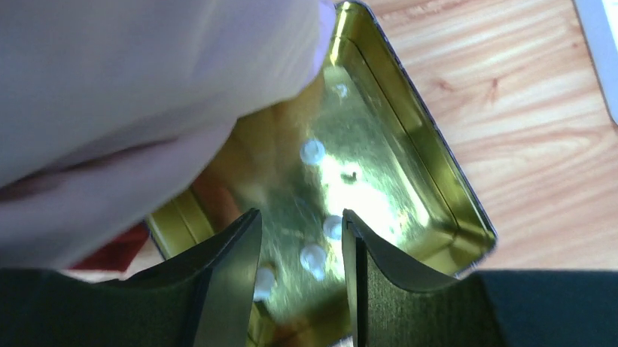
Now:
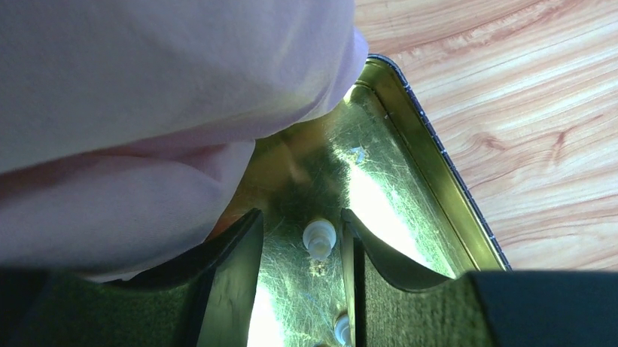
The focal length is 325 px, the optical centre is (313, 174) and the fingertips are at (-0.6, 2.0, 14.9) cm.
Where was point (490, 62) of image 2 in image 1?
[441, 26]
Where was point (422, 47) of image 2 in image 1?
[390, 13]
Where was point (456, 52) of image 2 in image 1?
[416, 17]
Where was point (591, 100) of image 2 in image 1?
[515, 56]
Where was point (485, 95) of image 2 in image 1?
[438, 50]
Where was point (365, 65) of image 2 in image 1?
[347, 13]
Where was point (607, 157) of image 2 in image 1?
[529, 98]
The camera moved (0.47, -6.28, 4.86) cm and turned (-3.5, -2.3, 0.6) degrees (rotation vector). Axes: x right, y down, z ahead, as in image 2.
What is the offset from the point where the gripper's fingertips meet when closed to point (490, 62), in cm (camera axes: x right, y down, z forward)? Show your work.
In image 1: (441, 26)
Lens distortion: small
With the camera's turn undone = (441, 26) rotated by (3.5, 2.3, -0.6) degrees = (459, -3)
Disparity in y = -3 - 62 = -65 px
Pixels from centre = -3 - 174 = -177 px
Depth = (focal length * move down - pixels from centre * move ahead) / disparity = (325 * (-6.28) - (-177) * 4.86) / (-65) = (-2041 - (-860.22)) / (-65) = -1180.78 / (-65) = 18.2 cm
Right of the camera: about 10.0 cm
Down from the camera: about -6.4 cm
Offset = (right, down, depth) - fingertips = (10.0, -6.4, 18.2) - (-0.6, 2.0, 14.9) = (10.6, -8.4, 3.3) cm
If I closed now, would that point be between the fingertips? no
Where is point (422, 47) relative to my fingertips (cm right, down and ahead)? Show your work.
In image 1: (390, 13)
Lens distortion: small
With the camera's turn undone = (390, 13) rotated by (3.5, 2.3, -0.6) degrees = (405, -15)
Disparity in y = -15 - 47 = -62 px
Pixels from centre = -15 - 174 = -189 px
Depth = (focal length * move down - pixels from centre * move ahead) / disparity = (325 * (-6.28) - (-189) * 4.86) / (-62) = (-2041 - (-918.54)) / (-62) = -1122.46 / (-62) = 18.1 cm
Right of the camera = (x - centre x) * depth / focal length = (422 - 313) * 18.1 / 325 = 6.1 cm
Down from the camera = (y - centre y) * depth / focal length = (47 - 174) * 18.1 / 325 = -7.1 cm
Offset = (right, down, depth) - fingertips = (6.1, -7.1, 18.1) - (-0.6, 2.0, 14.9) = (6.7, -9.1, 3.2) cm
If I closed now, would that point be between the fingertips? no
